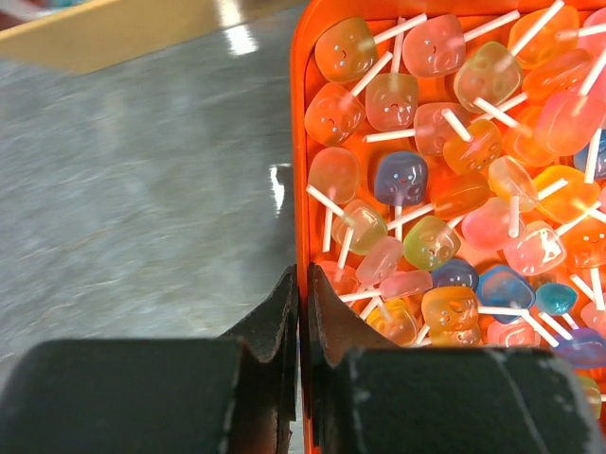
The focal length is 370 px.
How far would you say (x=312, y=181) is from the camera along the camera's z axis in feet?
0.488

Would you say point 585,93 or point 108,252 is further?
point 108,252

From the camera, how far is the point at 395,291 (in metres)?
0.161

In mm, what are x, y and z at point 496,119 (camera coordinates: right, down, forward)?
(75, -43, 146)

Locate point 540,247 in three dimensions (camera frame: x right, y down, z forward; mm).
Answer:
(98, 8, 155)

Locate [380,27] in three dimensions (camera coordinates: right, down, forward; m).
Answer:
(0.028, -0.077, 0.142)

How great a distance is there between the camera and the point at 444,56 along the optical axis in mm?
140

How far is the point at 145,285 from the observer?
0.589 feet

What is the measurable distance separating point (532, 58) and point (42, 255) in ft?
0.760

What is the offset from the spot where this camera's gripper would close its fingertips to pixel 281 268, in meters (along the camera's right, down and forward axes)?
(-0.011, 0.000, 0.023)

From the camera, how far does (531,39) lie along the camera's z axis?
0.136m

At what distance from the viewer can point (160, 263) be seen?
0.576ft

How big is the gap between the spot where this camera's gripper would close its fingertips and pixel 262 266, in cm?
3.1

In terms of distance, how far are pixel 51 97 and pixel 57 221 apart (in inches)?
2.20

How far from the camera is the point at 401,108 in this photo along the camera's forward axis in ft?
0.474

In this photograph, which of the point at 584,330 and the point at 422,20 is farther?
the point at 584,330

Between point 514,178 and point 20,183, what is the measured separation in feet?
0.714

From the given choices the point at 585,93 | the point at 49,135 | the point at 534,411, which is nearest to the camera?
the point at 534,411

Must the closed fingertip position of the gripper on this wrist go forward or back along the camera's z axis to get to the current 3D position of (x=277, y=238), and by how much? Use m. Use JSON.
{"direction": "forward", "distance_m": 0.019}

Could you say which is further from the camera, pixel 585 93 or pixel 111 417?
pixel 585 93

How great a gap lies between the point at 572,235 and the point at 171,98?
0.178 metres

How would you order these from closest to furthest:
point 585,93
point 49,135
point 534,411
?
point 534,411, point 585,93, point 49,135

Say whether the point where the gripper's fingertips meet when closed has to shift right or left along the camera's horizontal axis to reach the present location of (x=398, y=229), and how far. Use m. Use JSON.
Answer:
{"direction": "right", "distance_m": 0.039}

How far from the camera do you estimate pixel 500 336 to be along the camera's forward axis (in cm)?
16.2

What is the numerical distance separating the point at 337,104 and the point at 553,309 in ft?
0.422

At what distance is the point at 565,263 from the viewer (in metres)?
0.159

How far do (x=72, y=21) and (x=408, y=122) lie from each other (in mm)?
116
